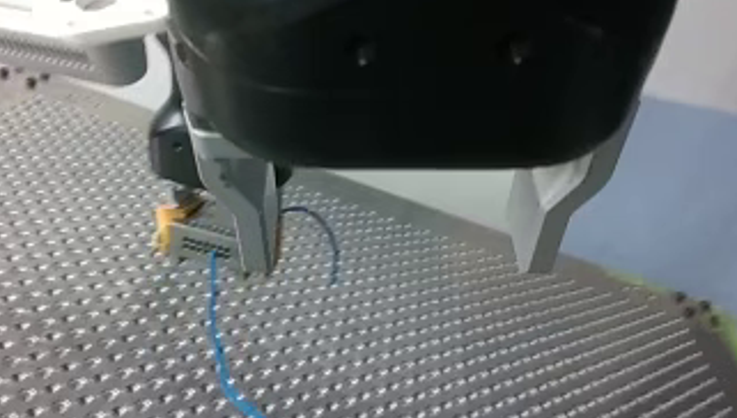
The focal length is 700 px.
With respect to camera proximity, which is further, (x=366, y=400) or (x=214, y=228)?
(x=366, y=400)

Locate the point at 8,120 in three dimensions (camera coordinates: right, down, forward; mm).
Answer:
(-339, -83, 646)

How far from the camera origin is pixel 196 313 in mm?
500

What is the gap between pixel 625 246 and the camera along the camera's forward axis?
0.995 metres

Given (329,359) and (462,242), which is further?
(462,242)

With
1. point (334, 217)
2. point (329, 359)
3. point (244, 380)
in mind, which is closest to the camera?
point (244, 380)

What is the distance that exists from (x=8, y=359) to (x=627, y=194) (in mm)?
803

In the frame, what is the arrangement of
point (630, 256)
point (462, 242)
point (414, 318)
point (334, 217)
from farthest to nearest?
point (630, 256), point (462, 242), point (334, 217), point (414, 318)

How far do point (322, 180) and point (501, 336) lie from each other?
0.268 meters

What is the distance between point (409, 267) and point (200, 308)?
226mm

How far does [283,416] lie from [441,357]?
160mm

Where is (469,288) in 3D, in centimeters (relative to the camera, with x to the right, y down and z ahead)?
(9.5, 7.5, 66.4)

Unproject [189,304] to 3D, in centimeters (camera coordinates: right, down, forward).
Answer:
(-13.0, 6.9, 50.3)

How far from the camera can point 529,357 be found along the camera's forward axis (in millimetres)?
595

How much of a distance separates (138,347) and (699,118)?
0.755 m

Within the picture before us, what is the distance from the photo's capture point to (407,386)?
50.6cm

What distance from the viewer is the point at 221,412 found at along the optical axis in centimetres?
42.5

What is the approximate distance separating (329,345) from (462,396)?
0.344 feet

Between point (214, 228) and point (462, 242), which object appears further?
point (462, 242)

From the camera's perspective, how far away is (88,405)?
1.298 ft

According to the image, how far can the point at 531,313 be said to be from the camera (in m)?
0.662

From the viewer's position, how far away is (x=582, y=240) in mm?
1004

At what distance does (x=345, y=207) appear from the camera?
72.5 cm
